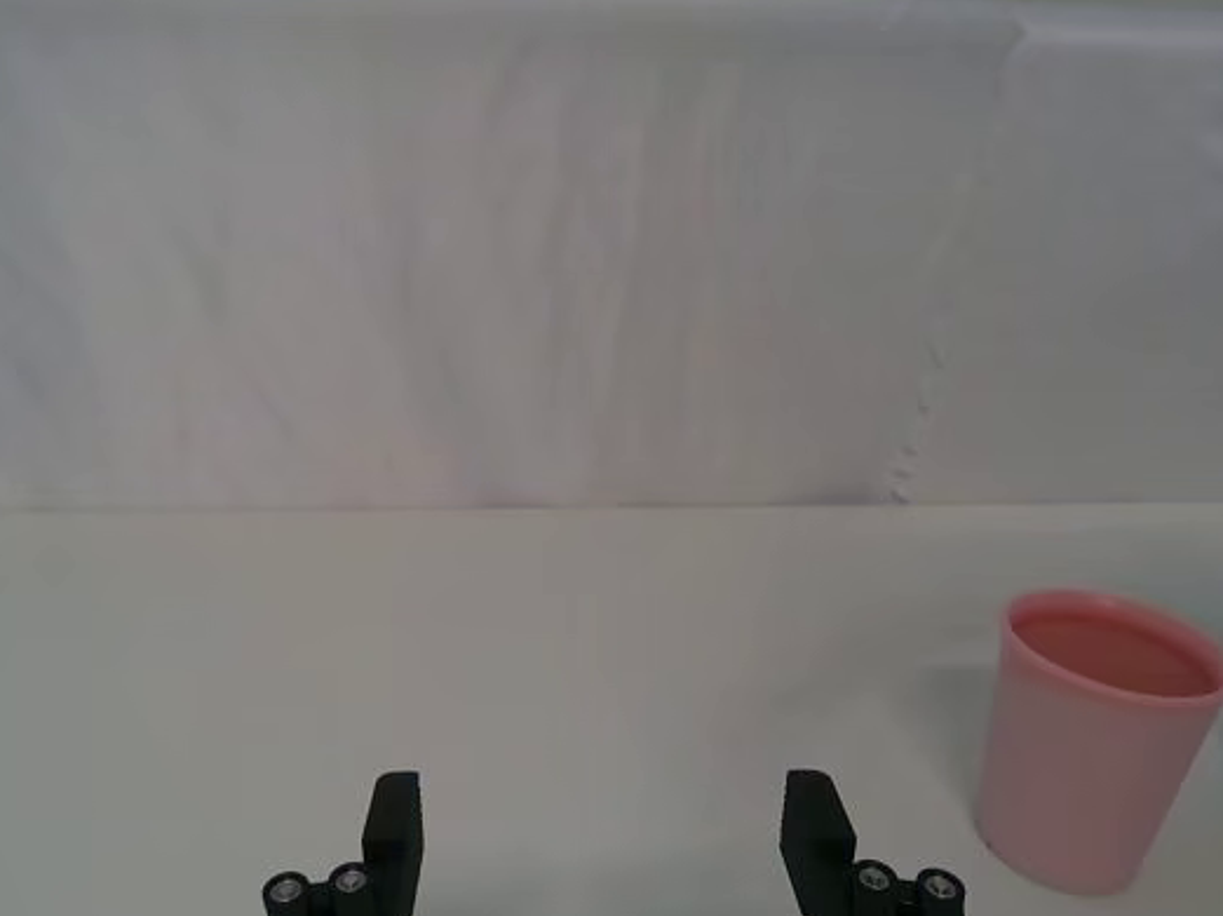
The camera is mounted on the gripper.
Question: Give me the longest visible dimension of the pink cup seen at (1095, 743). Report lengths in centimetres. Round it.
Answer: Best guess, 11cm.

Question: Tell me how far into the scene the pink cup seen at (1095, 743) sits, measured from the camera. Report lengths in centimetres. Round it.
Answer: Estimated at 31cm.

